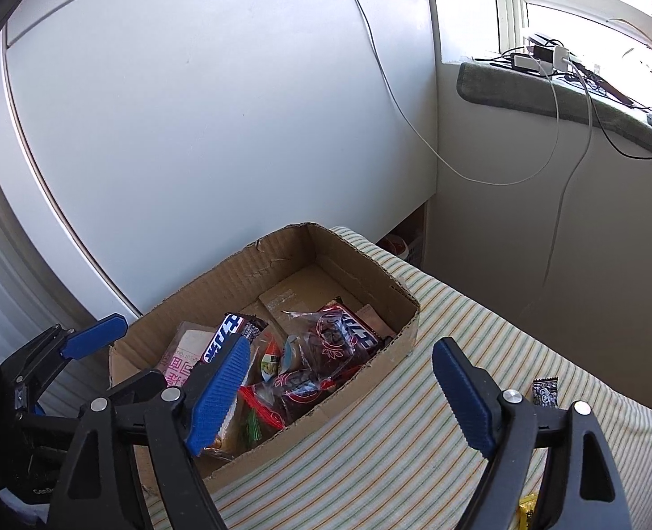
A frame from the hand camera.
Of the spot at pixel <441, 220> and the spot at pixel <362, 50>, the shallower in depth is the spot at pixel <362, 50>.
Between the spot at pixel <264, 281> and the spot at pixel <451, 270>, the more distant from the lens is the spot at pixel <451, 270>.
The spot at pixel <300, 453> has a depth from the camera of 18.3 centimeters.
The range from the camera to the spot at pixel <481, 443> is 5.7 centimeters.
The z-distance from the camera to the spot at pixel <326, 343> is 19.3 centimeters.
